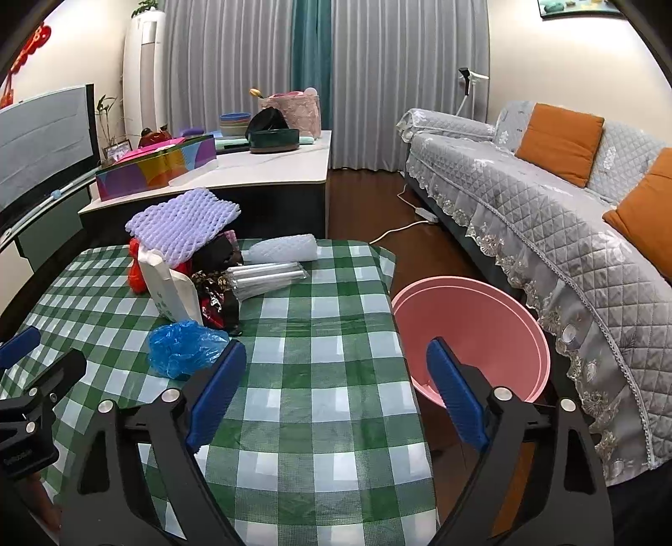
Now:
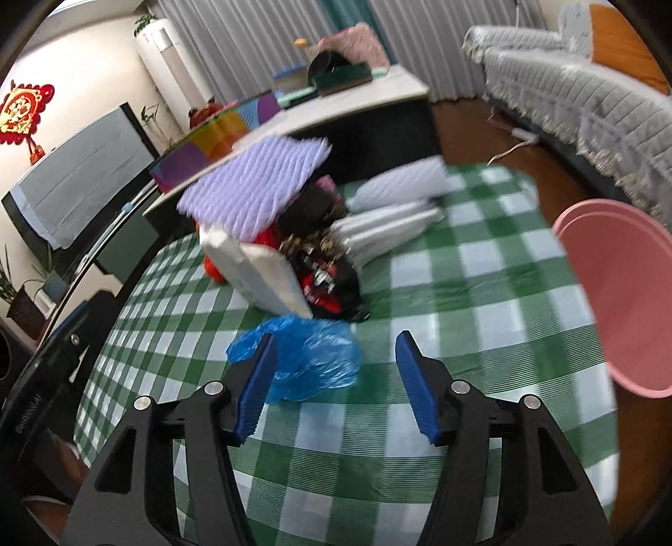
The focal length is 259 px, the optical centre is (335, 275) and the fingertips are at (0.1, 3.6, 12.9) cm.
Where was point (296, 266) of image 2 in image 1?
[199, 292]
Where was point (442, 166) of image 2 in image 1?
[314, 241]
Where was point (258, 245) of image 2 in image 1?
[178, 272]
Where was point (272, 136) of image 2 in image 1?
[203, 188]
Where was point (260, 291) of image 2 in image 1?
[174, 304]
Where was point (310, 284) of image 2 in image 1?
[206, 306]
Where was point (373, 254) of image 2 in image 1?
[251, 294]
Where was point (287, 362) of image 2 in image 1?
[186, 349]
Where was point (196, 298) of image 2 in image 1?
[115, 302]
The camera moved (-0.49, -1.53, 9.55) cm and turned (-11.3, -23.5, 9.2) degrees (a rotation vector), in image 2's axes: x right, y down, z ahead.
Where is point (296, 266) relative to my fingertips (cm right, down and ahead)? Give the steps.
Same point in image 1: (199, 292)
Lens distortion: too large to triangulate
Depth by eye ~ 18.5 cm
Right of the camera = (x - centre x) * depth / focal length = (296 - 335) * 18.5 / 259 = -2.8 cm
Down from the camera = (y - centre y) * depth / focal length = (266 - 275) * 18.5 / 259 = -0.6 cm
From the fingertips = (right, down, depth) - fingertips = (-2.8, -0.6, 18.5) - (0.1, 3.6, 12.9) = (-2.9, -4.2, 5.6) cm
Between the fingers? no
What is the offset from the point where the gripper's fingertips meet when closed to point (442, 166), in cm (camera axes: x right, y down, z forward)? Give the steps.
Same point in image 1: (314, 241)
Lens distortion: too large to triangulate
Depth by eye ~ 19.4 cm
Right of the camera ~ 9.2 cm
Down from the camera ~ -9.3 cm
From the fingertips = (right, down, depth) - fingertips = (9.2, -9.3, 19.4) - (0.1, 3.6, 12.9) = (9.1, -12.9, 6.5) cm
Between the fingers? no
